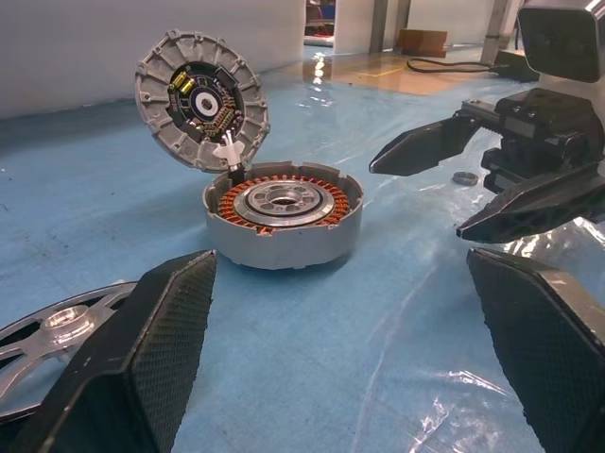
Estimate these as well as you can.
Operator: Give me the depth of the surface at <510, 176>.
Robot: about 0.212 metres
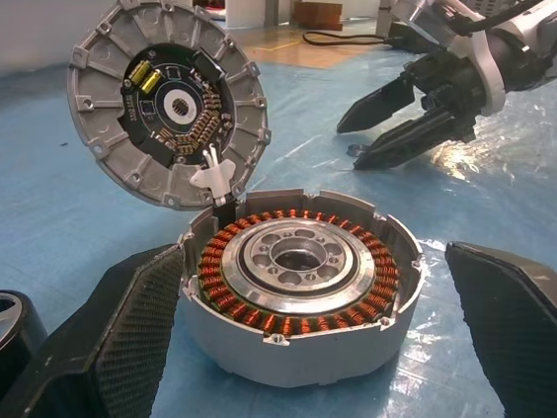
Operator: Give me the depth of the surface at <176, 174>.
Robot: about 0.162 metres
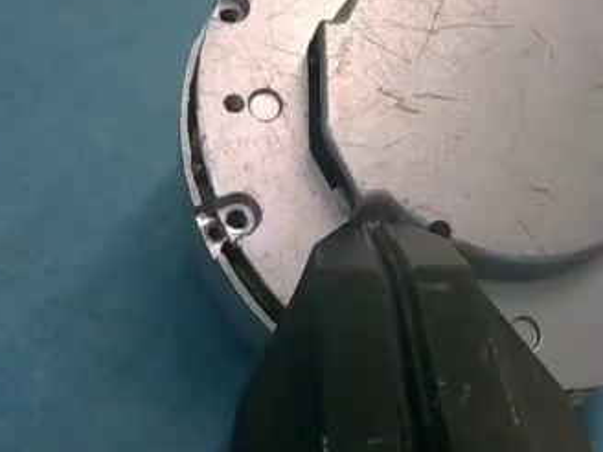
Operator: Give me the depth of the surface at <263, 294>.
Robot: about 0.102 metres
